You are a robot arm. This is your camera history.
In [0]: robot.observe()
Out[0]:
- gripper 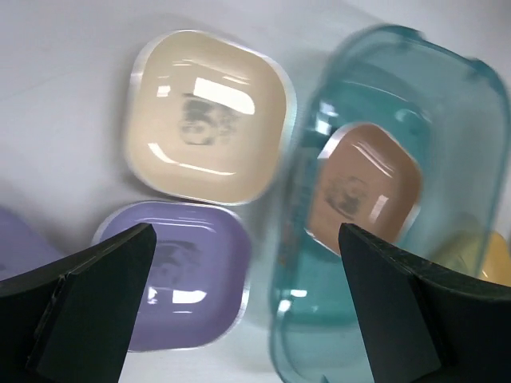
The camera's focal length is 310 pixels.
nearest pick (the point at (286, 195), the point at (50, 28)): The point at (50, 28)
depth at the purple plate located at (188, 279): 32.6 centimeters
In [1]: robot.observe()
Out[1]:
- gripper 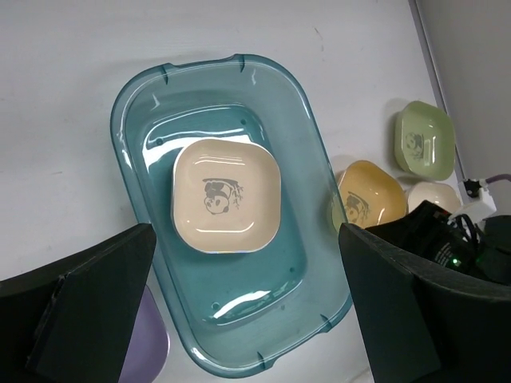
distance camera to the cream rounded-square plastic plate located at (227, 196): 42.2 centimeters
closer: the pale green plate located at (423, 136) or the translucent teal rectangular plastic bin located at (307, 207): The translucent teal rectangular plastic bin
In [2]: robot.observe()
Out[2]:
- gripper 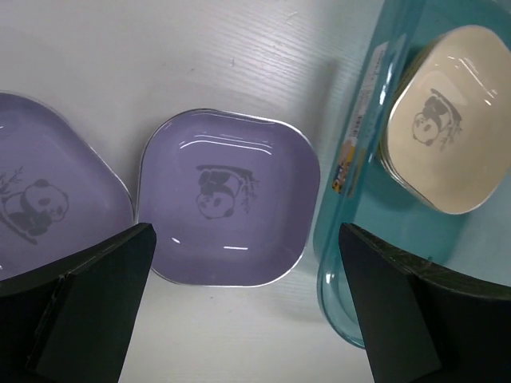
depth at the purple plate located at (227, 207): 28.5 centimeters
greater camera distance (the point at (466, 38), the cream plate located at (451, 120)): The cream plate located at (451, 120)
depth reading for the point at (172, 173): 26.5 centimeters
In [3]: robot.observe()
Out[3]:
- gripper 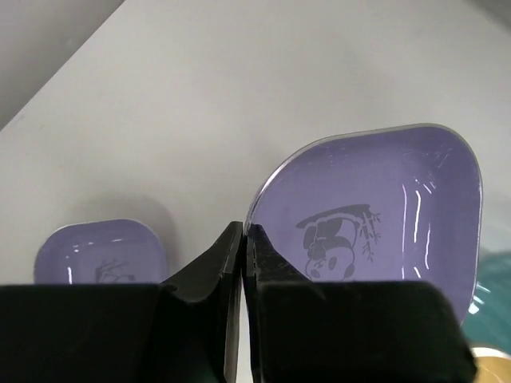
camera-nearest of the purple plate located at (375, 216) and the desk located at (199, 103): The purple plate
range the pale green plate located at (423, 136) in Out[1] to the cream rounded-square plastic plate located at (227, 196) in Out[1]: 43.6 centimeters
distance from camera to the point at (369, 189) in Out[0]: 37.8 centimeters
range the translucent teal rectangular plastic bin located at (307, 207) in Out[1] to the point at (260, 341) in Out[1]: 19.6 centimeters
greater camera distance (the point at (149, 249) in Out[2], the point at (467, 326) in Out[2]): The point at (149, 249) in Out[2]
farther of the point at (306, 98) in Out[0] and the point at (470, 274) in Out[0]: The point at (470, 274) in Out[0]
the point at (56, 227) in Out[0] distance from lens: 27.8 centimeters
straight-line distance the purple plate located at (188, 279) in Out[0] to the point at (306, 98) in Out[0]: 23.4 centimeters
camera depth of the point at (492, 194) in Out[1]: 67.8 centimeters
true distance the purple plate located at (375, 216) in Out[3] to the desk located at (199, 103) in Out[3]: 25.1 centimeters
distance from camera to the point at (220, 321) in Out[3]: 6.8 centimeters
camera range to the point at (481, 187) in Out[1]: 41.4 centimeters
